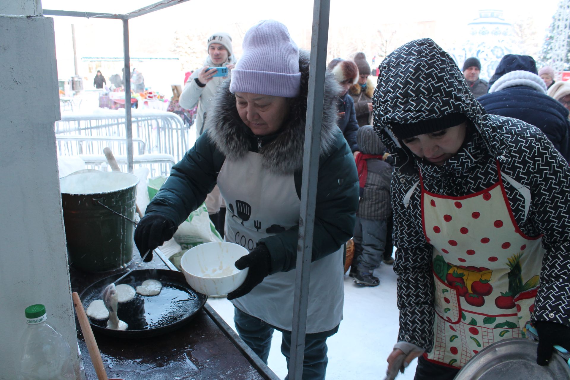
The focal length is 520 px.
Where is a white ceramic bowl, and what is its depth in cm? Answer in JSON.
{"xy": [213, 267], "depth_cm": 157.7}
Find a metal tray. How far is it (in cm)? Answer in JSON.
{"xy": [149, 306], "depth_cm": 149.7}
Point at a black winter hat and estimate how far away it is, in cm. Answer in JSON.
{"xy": [427, 125], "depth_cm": 126.2}
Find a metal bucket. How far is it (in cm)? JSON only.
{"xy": [99, 219], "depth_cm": 166.7}
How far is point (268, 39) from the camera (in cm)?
151.5
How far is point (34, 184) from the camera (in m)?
0.993
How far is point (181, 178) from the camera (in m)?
1.735
